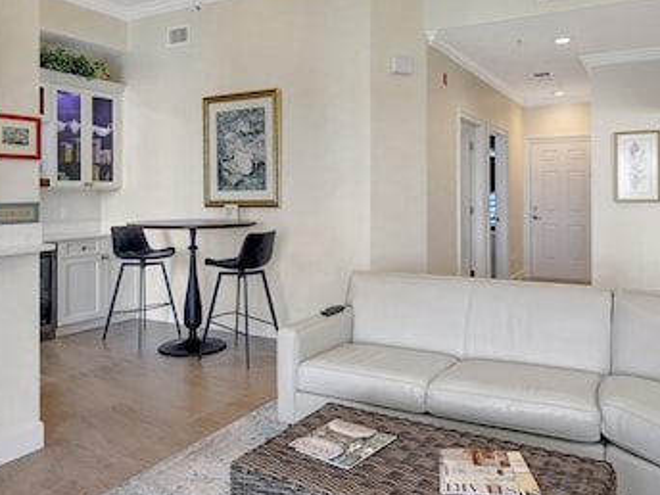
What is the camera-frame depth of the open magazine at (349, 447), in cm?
180.8
